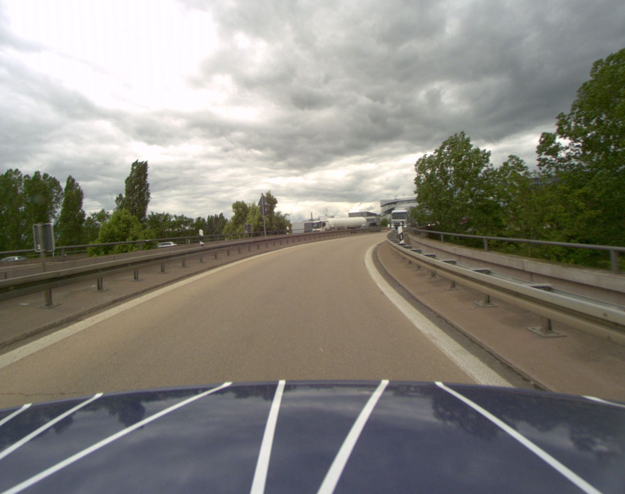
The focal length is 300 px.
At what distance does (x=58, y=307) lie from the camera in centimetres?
567

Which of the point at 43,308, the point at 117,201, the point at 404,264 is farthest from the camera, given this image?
the point at 117,201

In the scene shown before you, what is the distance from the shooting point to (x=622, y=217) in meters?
38.1

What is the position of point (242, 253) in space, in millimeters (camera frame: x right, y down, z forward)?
(-3964, 338, 16837)

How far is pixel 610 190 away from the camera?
97.1ft

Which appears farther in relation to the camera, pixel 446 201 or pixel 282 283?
pixel 446 201

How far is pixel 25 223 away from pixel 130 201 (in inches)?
1433

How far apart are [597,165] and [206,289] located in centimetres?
3801

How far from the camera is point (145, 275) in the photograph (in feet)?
30.9

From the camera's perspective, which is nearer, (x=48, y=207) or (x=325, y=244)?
(x=325, y=244)

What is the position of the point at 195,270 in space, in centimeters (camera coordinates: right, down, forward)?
(-420, 83, 1060)

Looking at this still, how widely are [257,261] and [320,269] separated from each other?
406 centimetres

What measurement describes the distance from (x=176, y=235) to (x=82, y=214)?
18.4 metres

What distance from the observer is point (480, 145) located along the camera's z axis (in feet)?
128

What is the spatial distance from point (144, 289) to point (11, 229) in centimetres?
6986

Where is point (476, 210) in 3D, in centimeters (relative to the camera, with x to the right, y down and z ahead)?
(1755, -397, 3470)

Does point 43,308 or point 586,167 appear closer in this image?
point 43,308

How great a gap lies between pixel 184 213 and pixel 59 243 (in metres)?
29.0

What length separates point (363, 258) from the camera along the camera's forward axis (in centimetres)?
1368

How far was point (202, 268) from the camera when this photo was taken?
11.0 m

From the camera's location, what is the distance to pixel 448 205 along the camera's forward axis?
1454 inches

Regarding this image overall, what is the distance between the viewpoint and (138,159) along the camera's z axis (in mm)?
49259

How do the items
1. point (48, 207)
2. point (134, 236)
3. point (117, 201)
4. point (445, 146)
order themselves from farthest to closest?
point (48, 207) > point (117, 201) > point (445, 146) > point (134, 236)
